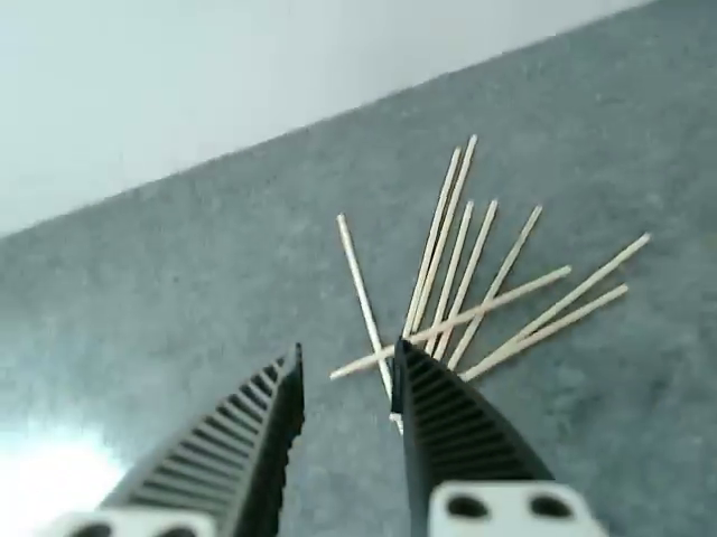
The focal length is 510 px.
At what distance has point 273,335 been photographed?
0.370 m

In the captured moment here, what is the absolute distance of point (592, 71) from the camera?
15.53 inches

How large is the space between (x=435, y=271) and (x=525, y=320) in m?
0.069

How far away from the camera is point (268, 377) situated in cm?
10.9

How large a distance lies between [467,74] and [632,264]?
0.641 ft

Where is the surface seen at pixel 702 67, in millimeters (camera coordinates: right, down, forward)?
(268, -146, 382)

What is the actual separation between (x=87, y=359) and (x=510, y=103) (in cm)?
37.9

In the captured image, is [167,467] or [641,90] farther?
[641,90]

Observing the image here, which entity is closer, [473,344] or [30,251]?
[473,344]

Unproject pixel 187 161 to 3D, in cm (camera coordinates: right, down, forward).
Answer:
(-14.8, -9.2, 47.0)

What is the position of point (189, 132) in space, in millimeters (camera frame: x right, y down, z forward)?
(-140, -114, 453)

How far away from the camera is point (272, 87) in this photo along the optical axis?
43.9 cm

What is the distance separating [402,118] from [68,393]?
33.2cm

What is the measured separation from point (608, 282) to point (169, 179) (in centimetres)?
34.6

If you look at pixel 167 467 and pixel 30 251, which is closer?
pixel 167 467

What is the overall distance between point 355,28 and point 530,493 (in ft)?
1.363

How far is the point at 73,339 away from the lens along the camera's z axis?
1.293ft

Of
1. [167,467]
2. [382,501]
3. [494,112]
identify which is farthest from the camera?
[494,112]

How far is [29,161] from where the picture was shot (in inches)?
17.94

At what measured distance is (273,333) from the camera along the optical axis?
14.58 inches

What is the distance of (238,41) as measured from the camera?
41.7 cm

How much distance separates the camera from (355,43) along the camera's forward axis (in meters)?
0.427

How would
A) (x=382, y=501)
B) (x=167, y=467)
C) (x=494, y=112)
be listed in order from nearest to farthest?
(x=167, y=467) → (x=382, y=501) → (x=494, y=112)
